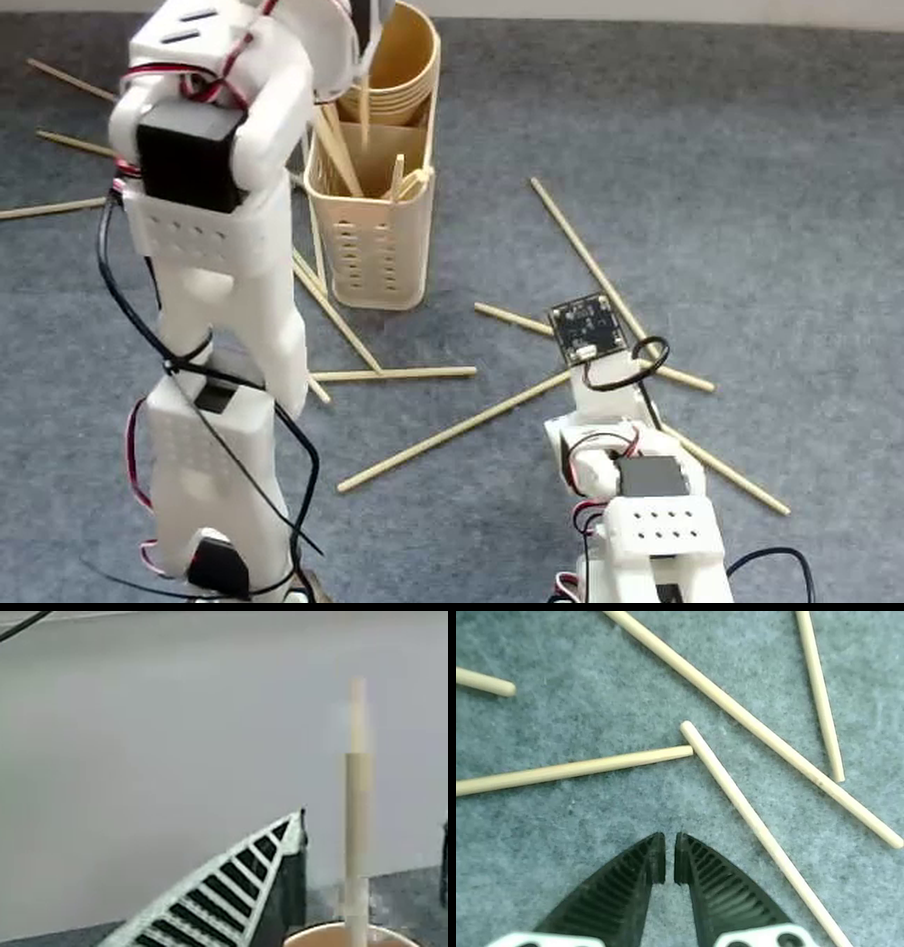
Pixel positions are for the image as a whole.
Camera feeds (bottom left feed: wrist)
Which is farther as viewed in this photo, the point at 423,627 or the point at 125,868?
the point at 125,868

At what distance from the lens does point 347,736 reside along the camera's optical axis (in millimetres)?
415

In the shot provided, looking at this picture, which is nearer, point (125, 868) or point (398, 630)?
point (398, 630)

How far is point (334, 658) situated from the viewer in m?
0.38

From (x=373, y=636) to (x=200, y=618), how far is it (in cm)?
9.4

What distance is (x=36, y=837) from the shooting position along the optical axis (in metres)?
0.44

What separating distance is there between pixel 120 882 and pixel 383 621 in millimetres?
236

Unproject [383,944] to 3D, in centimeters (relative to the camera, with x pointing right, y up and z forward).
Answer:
(5.8, -6.1, 25.9)

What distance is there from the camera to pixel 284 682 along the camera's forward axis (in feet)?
1.26

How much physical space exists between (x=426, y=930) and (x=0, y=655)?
30.9 cm

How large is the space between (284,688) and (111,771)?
109 mm

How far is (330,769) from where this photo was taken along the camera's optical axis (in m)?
0.43

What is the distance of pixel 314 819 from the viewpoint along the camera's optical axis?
0.46 m

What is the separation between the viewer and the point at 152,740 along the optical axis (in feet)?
1.32

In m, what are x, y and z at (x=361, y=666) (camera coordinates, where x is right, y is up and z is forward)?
(0.076, 0.062, 0.383)

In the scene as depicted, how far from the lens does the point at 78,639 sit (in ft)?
1.17
